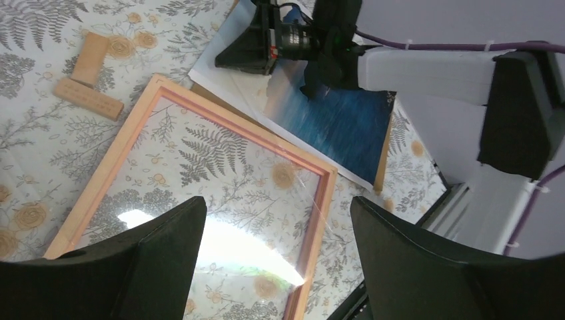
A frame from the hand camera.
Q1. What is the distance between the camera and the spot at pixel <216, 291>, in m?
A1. 0.394

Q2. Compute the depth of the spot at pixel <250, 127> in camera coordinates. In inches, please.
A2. 18.6

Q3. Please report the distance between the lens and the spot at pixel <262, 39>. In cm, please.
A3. 44.7

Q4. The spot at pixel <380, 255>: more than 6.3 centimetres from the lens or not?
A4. Yes

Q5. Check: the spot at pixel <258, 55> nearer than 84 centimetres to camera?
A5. Yes

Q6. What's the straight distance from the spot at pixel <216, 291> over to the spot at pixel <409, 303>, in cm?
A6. 36.4

